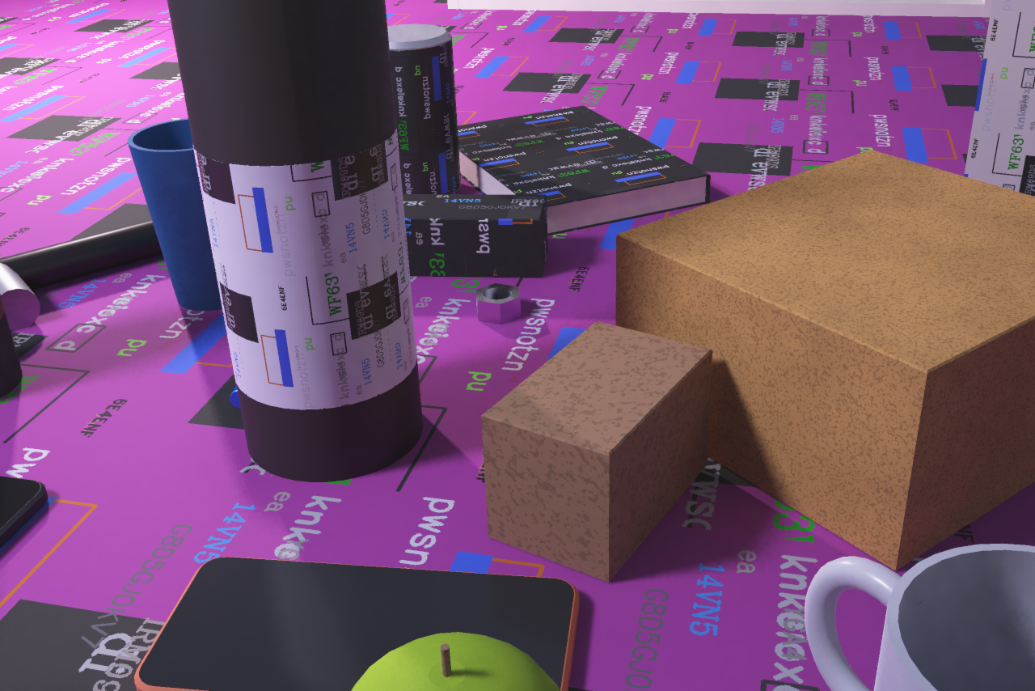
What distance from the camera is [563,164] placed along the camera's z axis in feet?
2.743

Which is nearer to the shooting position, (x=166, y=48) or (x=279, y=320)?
(x=279, y=320)

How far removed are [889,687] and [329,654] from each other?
0.203 meters

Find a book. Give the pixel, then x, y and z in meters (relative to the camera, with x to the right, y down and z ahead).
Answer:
(578,167), at (0.046, -0.133, 0.828)

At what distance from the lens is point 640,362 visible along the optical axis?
481 millimetres

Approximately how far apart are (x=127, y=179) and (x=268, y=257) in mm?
506

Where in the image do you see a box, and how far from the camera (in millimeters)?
(597, 447), 423 millimeters

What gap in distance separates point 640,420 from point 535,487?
51 millimetres

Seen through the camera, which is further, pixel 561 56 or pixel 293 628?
pixel 561 56

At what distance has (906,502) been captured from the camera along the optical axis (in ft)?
1.417

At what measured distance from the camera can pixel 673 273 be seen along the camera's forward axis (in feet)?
1.656

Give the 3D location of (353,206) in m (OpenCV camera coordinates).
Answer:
(-0.069, -0.058, 0.464)

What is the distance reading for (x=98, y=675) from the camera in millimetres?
413

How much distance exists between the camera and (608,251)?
29.34 inches

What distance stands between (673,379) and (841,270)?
91 mm

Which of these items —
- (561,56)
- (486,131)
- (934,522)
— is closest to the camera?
(934,522)

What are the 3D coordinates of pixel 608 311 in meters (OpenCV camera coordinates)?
(0.055, -0.021, 0.666)

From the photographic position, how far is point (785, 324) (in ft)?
1.496

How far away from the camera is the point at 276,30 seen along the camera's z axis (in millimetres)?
421
